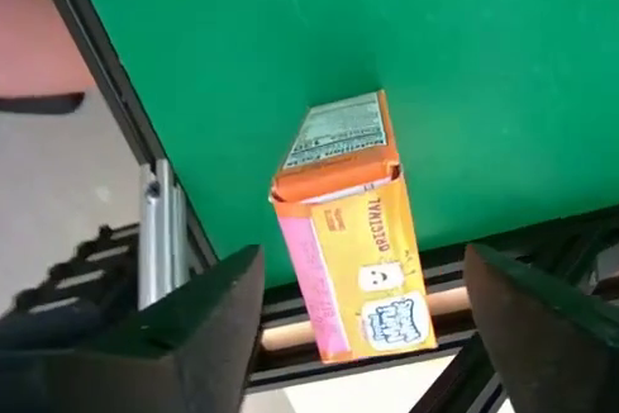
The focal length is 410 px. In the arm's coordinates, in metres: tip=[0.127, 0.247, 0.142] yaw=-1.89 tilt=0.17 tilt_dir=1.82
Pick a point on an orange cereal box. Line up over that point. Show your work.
Orange cereal box: at (351, 256)
Where the gripper would land: (380, 237)
Gap right in the picture ~ -0.008 m
Gap up in the picture ~ -0.007 m
Picture right, in the arm's axes = (cos(yaw), sin(yaw)) = (cos(-1.89), sin(-1.89)) = (-0.314, -0.949)
Picture up, in the arm's axes = (-sin(yaw), cos(yaw)) = (0.949, -0.314)
Move = gap right * picture right + gap up * picture up = -0.008 * (-0.314, -0.949) + (-0.007) * (0.949, -0.314) = (-0.004, 0.010) m
Target = tip + move = (0.127, 0.247) + (-0.004, 0.010) = (0.123, 0.257) m
Distance to move = sqrt((-0.004)**2 + 0.010**2) = 0.011 m
Lined up before moving (within 0.02 m)? 0.011 < 0.02, so yes
